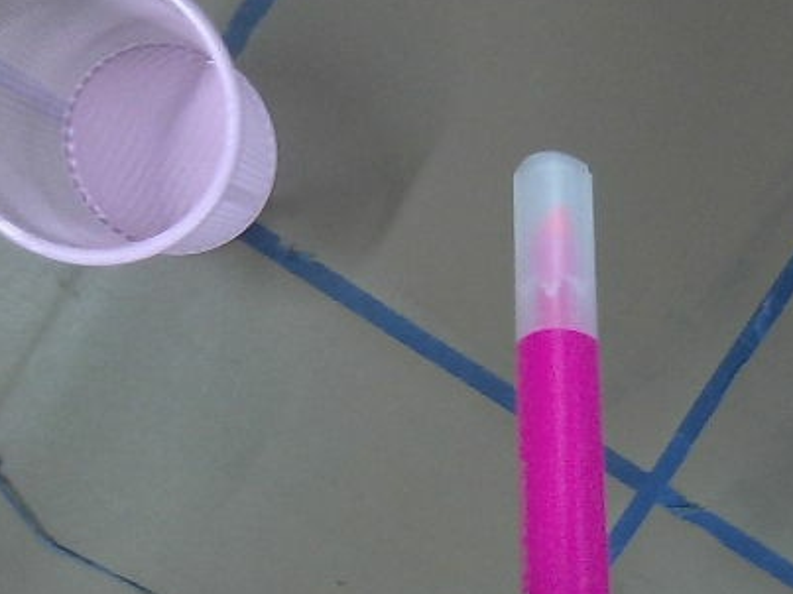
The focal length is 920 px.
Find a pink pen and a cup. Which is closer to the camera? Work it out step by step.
Pink pen: pixel (557, 315), depth ≈ 16.8 cm
Cup: pixel (97, 124), depth ≈ 35.3 cm
Comparison: 16.8 < 35.3
Closer to the camera: pink pen
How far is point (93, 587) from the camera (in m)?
0.392
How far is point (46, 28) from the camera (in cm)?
29.5
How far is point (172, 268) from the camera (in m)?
0.371
